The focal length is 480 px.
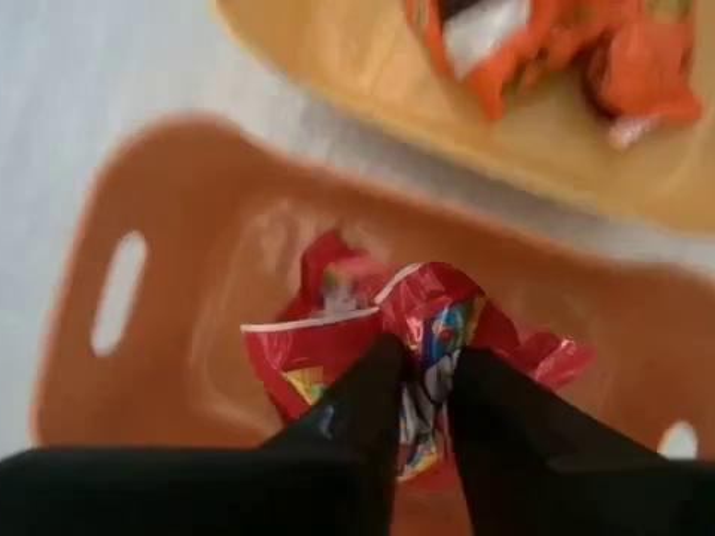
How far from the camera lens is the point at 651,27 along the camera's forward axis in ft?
0.424

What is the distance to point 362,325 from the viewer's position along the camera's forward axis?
11.4 centimetres

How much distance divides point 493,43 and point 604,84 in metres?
0.034

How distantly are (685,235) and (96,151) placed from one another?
20.5 centimetres

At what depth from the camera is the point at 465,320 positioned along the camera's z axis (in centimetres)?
10.6

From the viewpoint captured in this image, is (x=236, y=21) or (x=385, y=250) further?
(x=385, y=250)

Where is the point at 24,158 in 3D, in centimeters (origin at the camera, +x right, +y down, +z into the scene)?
(-12.6, -4.1, 18.3)

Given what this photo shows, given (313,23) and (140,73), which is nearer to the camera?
(313,23)

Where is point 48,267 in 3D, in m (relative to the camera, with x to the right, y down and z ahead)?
(-0.117, 0.000, 0.183)

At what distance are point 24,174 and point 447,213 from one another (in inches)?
6.37

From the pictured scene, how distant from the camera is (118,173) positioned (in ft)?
0.376

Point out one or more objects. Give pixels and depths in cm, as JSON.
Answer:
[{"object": "red candy", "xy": [434, 322], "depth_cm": 10.1}, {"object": "orange tray", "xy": [180, 224], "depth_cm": 14.0}]

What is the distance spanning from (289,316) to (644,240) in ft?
0.378

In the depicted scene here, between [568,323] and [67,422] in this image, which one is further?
[568,323]

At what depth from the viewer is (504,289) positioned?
15.4cm

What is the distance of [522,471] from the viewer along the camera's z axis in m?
0.060

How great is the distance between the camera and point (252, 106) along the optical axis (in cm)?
17.0

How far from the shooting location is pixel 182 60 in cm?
17.3
